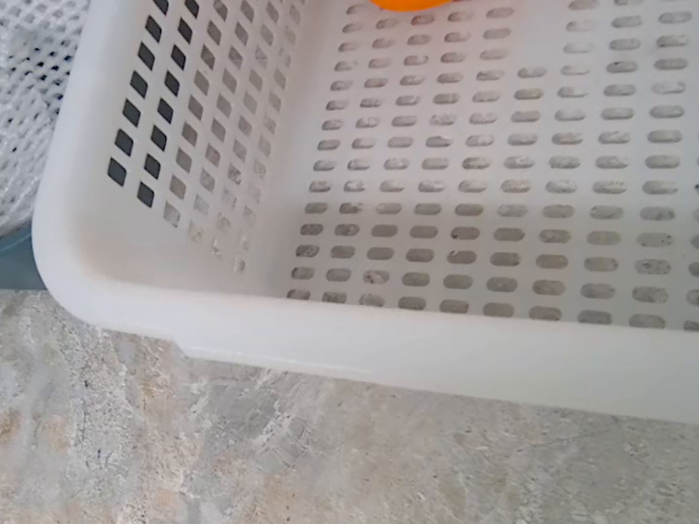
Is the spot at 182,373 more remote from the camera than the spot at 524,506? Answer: Yes.
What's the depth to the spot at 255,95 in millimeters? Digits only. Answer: 284
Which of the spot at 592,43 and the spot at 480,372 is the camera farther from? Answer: spot at 592,43
